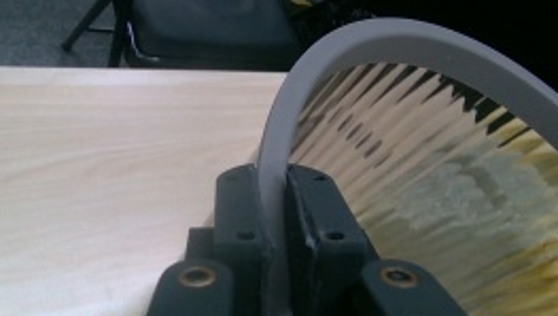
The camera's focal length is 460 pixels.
Say the depth of the spot at (58, 244). (in mm) approximately 332 millimetres
Say the depth of the spot at (242, 98). (in mm) approximately 512 millimetres
Say the depth of the spot at (75, 244). (in mm) approximately 339 millimetres
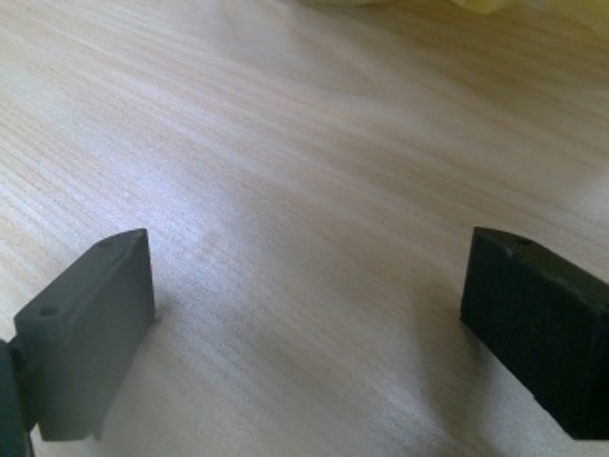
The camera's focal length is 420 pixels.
Say the depth of the spot at (373, 166). (in mm) approximately 129 millimetres
Say the depth of the spot at (476, 252). (in mm) approximately 87 millimetres
Say the depth of the spot at (503, 98). (in mm) approximately 146 millimetres
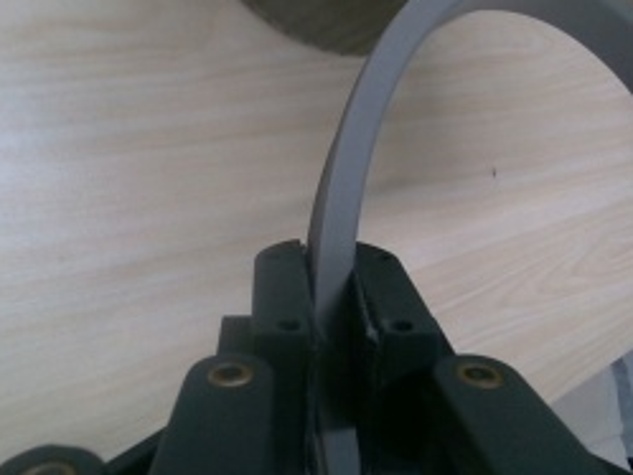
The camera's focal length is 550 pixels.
Say the depth of the spot at (146, 405). (in mm) approximately 206 millimetres
Say the depth of the spot at (598, 173). (in mm) approximately 436 millimetres
Say the depth of the spot at (179, 273). (in mm) approximately 222 millimetres
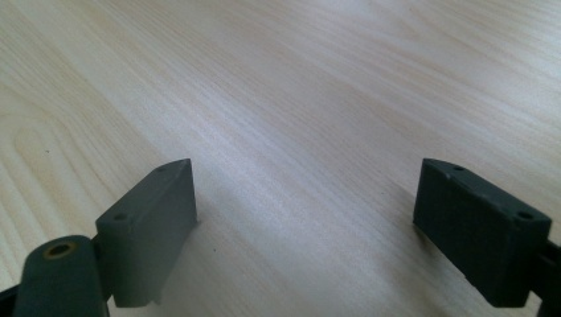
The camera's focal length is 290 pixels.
Say the depth of the spot at (516, 134). (in mm) approximately 122 millimetres
Say the depth of the spot at (347, 45). (in mm) approximately 148 millimetres
Say the depth of the spot at (185, 97). (in mm) approximately 131 millimetres
